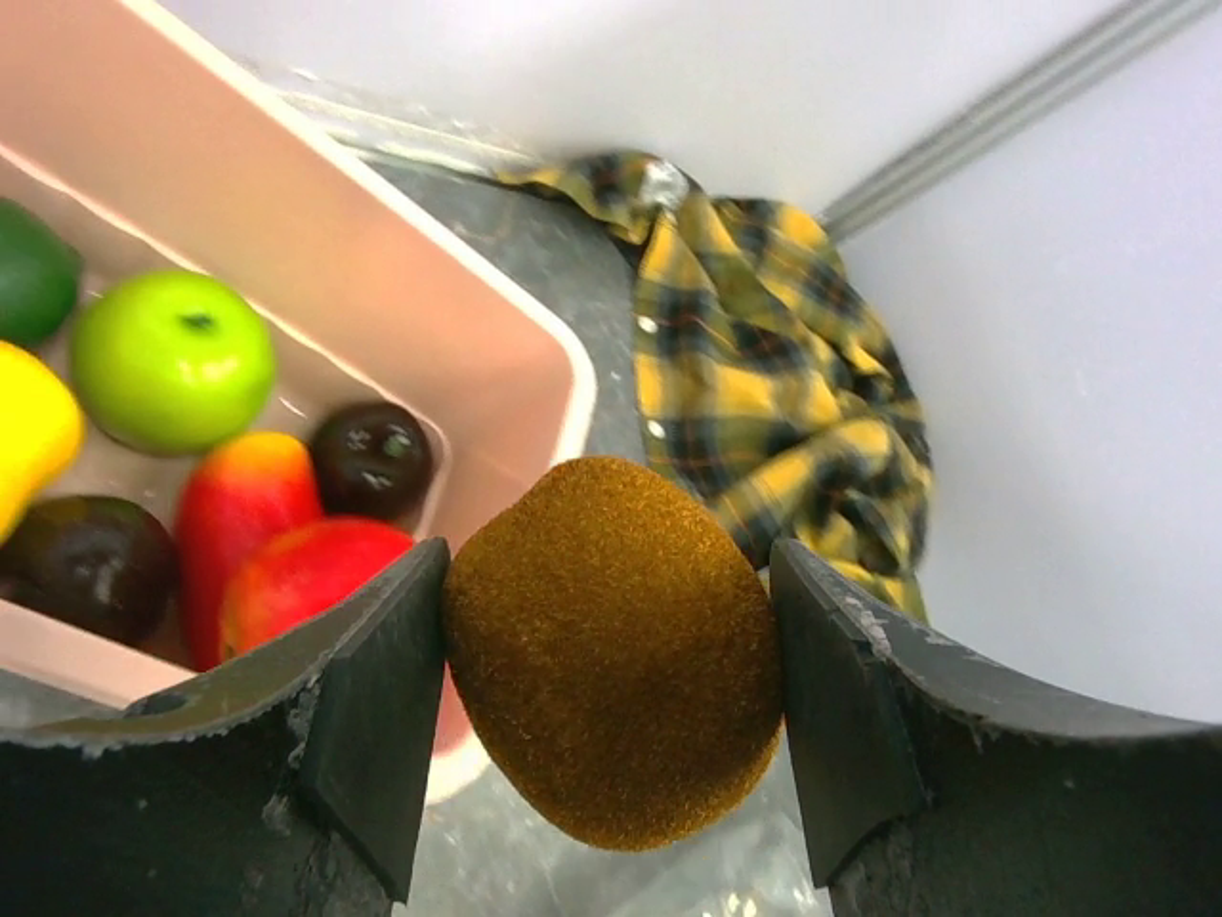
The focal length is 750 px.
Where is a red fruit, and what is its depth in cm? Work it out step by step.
Pixel: (252, 491)
Edge pixels: (180, 605), (295, 440)
Size in pixels = √((295 - 180)² + (605 - 440)²) = 201 px
Physical size ≈ 8.3 cm
Distance from the camera = focal length · physical size / size in pixels = 750 · 8.3 / 201 = 31.0 cm
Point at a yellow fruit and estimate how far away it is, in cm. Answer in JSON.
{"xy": [41, 411], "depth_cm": 26.3}
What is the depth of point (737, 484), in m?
0.583
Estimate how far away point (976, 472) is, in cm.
80.4
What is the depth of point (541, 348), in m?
0.350
